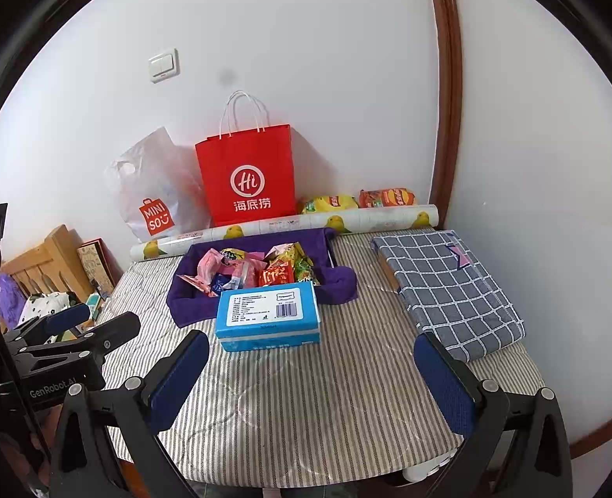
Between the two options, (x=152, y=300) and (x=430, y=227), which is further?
(x=430, y=227)

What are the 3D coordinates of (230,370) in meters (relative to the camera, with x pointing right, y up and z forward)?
(-0.116, -0.182, 0.320)

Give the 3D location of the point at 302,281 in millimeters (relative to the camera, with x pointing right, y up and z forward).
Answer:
(-6, -58, 430)

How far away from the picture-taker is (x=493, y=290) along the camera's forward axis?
14.68 inches

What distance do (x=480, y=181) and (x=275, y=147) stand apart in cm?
55.0

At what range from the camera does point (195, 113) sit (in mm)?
529

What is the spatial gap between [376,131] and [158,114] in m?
0.625

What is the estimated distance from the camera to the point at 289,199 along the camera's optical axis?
1.962 ft

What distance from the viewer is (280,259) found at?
48.4 cm

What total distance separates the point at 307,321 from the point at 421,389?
7.74 inches

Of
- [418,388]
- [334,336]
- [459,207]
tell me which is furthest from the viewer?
[459,207]

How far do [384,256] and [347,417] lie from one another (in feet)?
1.048

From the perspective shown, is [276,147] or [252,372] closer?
[252,372]

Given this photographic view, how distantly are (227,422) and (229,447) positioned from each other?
3.9 centimetres

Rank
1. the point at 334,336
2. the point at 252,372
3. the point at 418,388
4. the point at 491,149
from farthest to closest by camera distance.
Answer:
1. the point at 491,149
2. the point at 334,336
3. the point at 252,372
4. the point at 418,388

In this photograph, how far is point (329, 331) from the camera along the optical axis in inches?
14.73

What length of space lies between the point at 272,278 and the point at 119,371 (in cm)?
35.1

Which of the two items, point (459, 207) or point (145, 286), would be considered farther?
point (459, 207)

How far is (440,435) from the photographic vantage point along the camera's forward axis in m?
0.207

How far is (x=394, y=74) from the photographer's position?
0.510 metres

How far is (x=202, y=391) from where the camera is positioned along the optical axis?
0.946 ft

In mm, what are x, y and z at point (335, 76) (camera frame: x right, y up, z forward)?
(75, 457, 515)

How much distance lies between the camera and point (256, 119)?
1.871 ft
